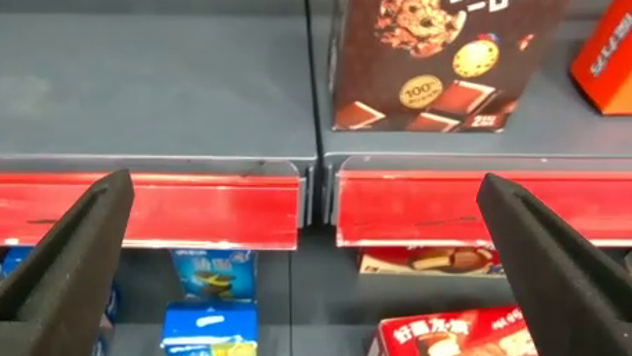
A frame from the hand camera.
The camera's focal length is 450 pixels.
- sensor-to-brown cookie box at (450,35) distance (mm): 201
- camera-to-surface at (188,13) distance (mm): 320
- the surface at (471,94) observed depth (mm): 225
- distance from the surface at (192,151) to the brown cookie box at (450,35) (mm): 132
